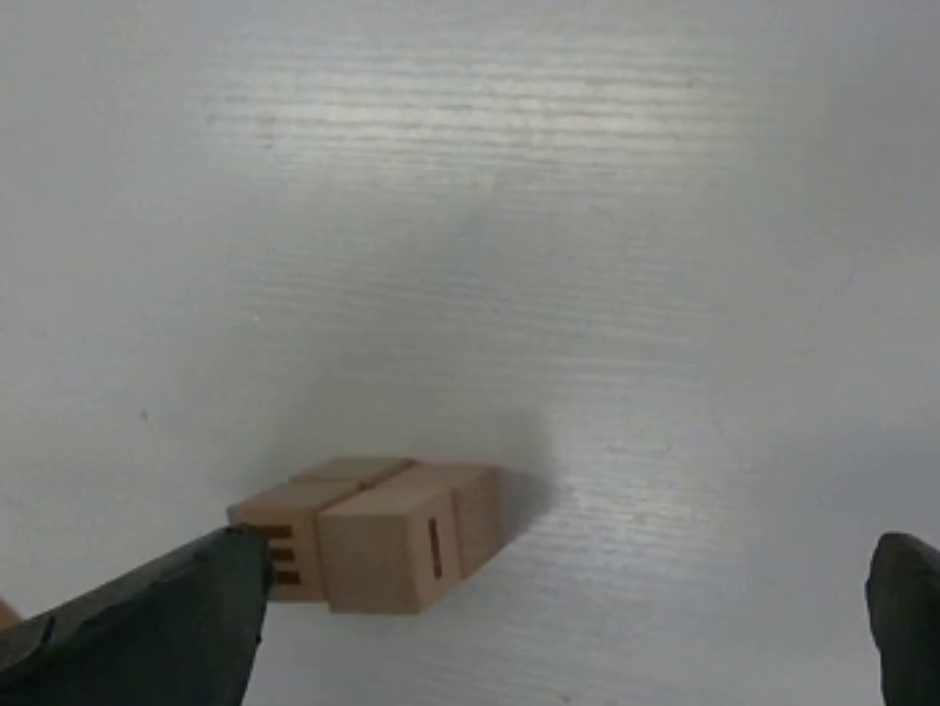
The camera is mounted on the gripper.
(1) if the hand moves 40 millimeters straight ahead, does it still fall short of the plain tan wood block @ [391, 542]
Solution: yep
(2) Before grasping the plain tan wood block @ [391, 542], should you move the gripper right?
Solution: nope
